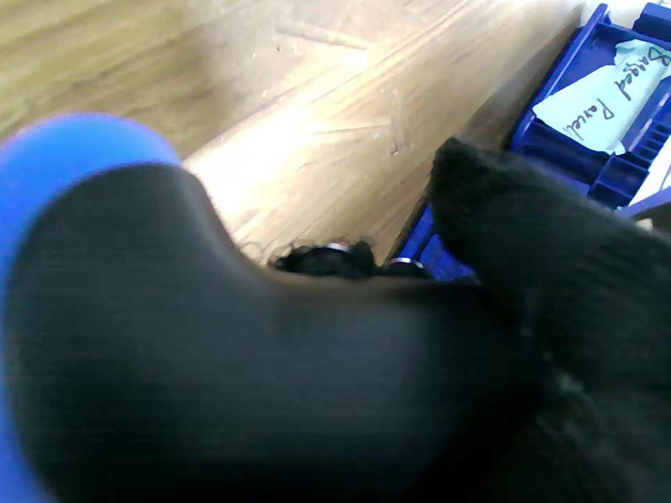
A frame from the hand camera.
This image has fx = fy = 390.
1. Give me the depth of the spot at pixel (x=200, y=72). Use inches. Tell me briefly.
The spot at pixel (x=200, y=72) appears at a camera distance of 5.1 in.
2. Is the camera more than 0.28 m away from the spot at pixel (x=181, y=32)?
Nope.
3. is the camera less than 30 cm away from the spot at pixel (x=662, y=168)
Nope.
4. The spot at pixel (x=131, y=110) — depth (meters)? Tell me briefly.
The estimated depth of the spot at pixel (x=131, y=110) from the camera is 0.122 m.
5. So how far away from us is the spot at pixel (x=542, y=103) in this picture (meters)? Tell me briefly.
The spot at pixel (x=542, y=103) has a depth from the camera of 0.395 m.
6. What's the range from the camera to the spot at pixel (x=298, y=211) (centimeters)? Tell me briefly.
The spot at pixel (x=298, y=211) sits 21.2 cm from the camera.
